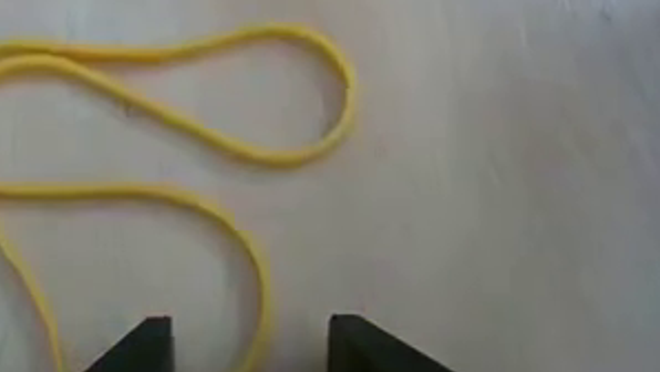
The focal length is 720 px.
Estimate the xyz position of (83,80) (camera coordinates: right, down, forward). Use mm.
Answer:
(-43, -18, 121)

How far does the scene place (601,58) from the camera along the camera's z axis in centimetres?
13.9

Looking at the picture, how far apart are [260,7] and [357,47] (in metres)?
0.019

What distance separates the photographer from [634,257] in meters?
0.124

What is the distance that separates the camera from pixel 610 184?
12.9 cm

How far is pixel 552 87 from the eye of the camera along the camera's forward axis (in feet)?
0.443

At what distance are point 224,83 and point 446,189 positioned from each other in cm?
4.1

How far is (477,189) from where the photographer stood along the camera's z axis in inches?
4.90

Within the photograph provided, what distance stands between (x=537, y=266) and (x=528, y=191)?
0.013m

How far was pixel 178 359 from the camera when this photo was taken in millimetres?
105

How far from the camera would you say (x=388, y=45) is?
134 mm

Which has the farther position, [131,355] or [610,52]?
[610,52]

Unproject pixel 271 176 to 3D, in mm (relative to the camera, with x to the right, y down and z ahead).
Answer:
(-10, -2, 120)

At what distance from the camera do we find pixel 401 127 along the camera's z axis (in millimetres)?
127

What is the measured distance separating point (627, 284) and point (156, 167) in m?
0.077

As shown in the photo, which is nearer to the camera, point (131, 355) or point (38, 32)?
point (131, 355)

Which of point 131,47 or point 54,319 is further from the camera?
point 131,47
